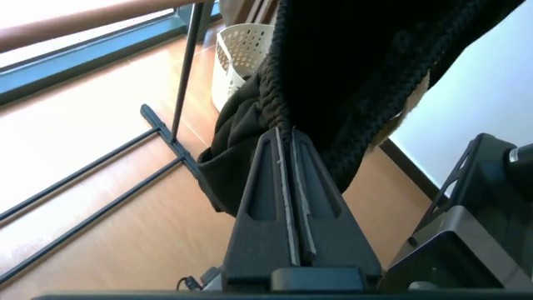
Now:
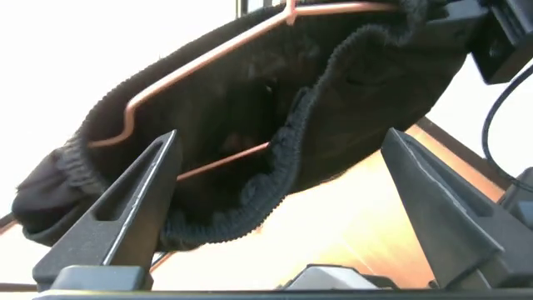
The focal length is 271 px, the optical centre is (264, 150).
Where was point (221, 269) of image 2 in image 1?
[141, 251]
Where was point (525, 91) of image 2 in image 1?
[440, 90]
